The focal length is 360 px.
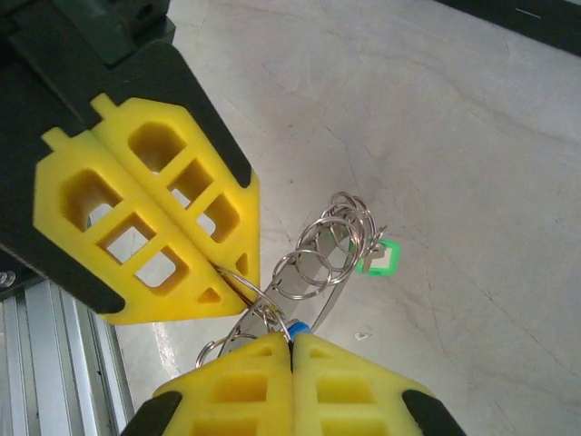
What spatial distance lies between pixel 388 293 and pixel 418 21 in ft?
0.959

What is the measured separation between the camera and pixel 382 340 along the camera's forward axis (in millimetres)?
242

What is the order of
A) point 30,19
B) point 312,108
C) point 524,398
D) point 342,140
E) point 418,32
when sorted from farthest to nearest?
point 418,32, point 312,108, point 342,140, point 524,398, point 30,19

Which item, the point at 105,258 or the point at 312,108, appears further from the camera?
the point at 312,108

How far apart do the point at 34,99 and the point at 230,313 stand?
66mm

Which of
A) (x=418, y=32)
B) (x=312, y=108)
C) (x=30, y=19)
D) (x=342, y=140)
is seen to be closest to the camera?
(x=30, y=19)

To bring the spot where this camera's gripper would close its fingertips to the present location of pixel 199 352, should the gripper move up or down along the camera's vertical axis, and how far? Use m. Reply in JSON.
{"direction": "down", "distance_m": 0.060}

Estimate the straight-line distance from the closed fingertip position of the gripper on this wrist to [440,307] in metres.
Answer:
0.187

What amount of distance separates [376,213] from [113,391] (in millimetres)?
235

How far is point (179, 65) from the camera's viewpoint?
79 mm

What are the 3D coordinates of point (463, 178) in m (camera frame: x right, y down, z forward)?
(0.142, -0.033, 0.285)

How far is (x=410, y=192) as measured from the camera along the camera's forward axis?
0.940ft

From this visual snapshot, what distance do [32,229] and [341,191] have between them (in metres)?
0.246

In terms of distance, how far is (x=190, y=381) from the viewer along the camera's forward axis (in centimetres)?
6.7

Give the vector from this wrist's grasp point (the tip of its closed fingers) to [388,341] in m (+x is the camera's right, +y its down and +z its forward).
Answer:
(0.067, 0.048, 0.148)

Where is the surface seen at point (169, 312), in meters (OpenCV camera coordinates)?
(-0.028, 0.023, 0.086)

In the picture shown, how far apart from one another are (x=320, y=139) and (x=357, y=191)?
0.062 metres

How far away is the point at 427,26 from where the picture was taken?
0.365 meters

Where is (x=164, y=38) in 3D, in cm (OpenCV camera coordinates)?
(-4.0, -5.9, 11.6)

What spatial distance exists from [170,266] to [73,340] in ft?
0.298

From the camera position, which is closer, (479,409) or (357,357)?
(357,357)

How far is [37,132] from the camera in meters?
0.066

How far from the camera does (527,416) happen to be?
0.212 metres

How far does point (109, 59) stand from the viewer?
7.0 centimetres

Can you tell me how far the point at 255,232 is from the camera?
0.323 feet

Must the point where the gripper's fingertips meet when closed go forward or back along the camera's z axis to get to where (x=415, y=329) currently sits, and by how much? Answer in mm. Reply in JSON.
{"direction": "forward", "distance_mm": 149}

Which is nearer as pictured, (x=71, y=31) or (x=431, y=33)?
(x=71, y=31)
